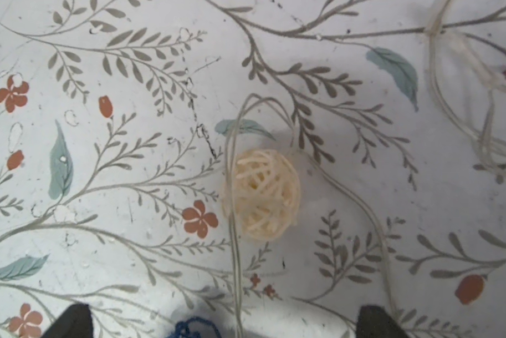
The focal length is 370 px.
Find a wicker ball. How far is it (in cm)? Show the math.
Position in the image: (261, 195)
Endpoints: (266, 149), (266, 241)
Span in pixels = 241 - 149 = 92 px
Real span: about 3.4 cm
Distance from the camera = focal length * real span / span in pixels = 370 * 3.4 / 92 = 13.7 cm
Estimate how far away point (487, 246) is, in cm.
13.5
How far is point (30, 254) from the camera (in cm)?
16.7
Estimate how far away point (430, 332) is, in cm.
13.6
